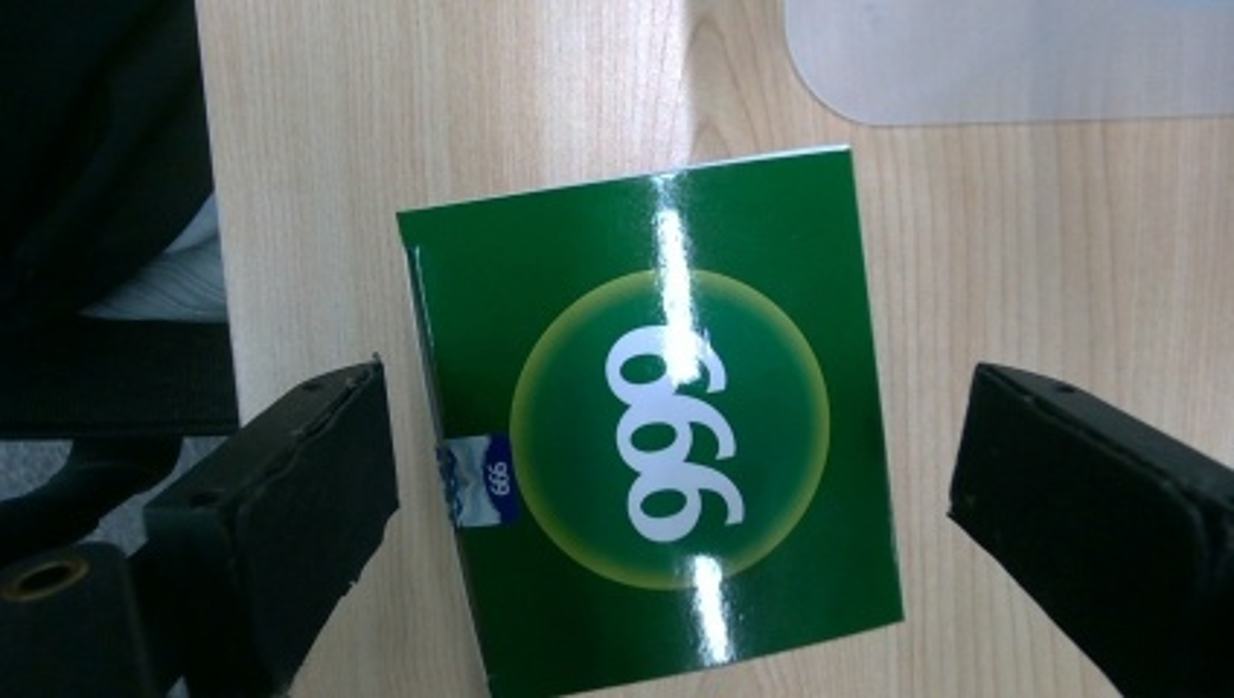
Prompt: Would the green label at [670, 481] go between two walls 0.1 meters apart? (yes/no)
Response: yes

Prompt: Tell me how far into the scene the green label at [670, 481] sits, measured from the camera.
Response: about 11 centimeters

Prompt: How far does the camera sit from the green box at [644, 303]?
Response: about 11 centimeters

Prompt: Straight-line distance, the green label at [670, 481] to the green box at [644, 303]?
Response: about 3 centimeters

